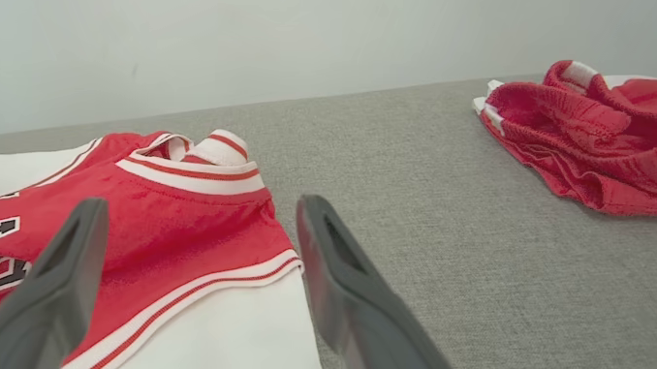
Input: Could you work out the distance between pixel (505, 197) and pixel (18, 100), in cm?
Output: Measured point to point, pixel (505, 197) and pixel (18, 100) are 61.5 cm apart.
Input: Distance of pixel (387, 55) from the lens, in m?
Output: Pixel (387, 55) has a depth from the camera of 0.652 m.
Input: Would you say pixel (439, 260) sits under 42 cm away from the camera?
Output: yes
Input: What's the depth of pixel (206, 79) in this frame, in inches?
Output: The camera sees pixel (206, 79) at a depth of 24.7 in.
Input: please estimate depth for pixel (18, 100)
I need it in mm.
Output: The range from the camera to pixel (18, 100) is 594 mm.
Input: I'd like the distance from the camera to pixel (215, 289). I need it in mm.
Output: From where the picture was taken, pixel (215, 289) is about 231 mm away.
